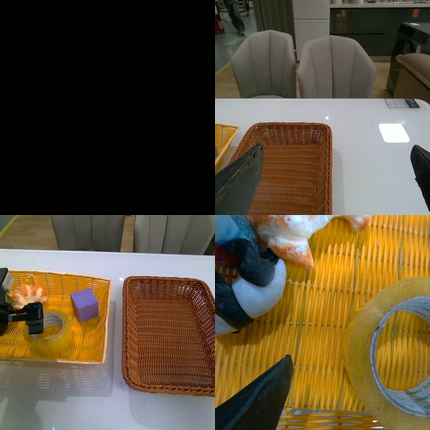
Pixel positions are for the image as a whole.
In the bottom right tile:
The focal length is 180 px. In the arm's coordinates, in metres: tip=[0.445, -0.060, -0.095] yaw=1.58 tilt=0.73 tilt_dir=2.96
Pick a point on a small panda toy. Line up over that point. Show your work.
Small panda toy: at (251, 293)
Spot straight below the gripper: (356, 362)
Gap right in the picture ≈ -0.073 m
Gap up in the picture ≈ 0.046 m
Picture right, in the arm's axes = (cos(yaw), sin(yaw)) = (cos(1.58), sin(1.58)) = (-0.009, 1.000)
Picture up, in the arm's axes = (-sin(yaw), cos(yaw)) = (-1.000, -0.009)
Move = gap right × picture right + gap up × picture up = -0.073 × (-0.009, 1.000) + 0.046 × (-1.000, -0.009) = (-0.045, -0.073) m
Target = tip + move = (0.445, -0.060) + (-0.045, -0.073) = (0.400, -0.133) m
Distance to move = √((-0.045)² + (-0.073)²) = 0.086 m
Lined up to begin with (within 0.02 m)? 0.086 ≥ 0.02, so no
